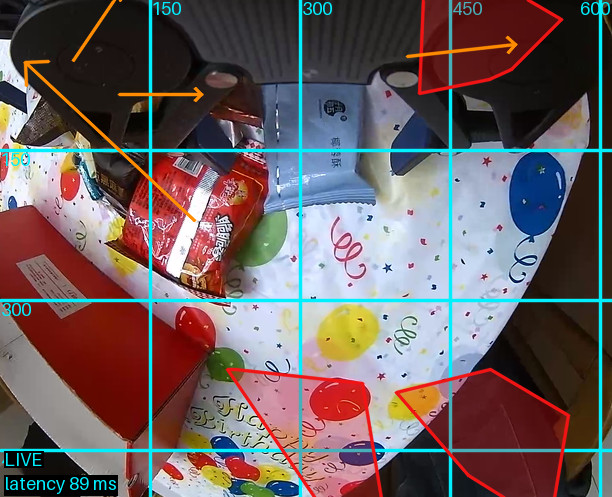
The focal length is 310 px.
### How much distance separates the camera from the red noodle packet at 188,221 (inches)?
6.9 inches

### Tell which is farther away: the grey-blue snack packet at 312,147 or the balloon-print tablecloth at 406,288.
the balloon-print tablecloth

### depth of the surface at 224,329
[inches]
8.9 inches

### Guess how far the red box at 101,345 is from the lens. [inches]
7.1 inches

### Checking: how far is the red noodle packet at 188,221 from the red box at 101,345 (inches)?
4.6 inches

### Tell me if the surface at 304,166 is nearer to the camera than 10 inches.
yes

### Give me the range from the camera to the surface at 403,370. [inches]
8.0 inches

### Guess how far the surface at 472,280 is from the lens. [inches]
6.9 inches

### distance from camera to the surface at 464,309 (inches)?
7.2 inches

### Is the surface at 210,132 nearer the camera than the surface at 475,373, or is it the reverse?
the surface at 210,132

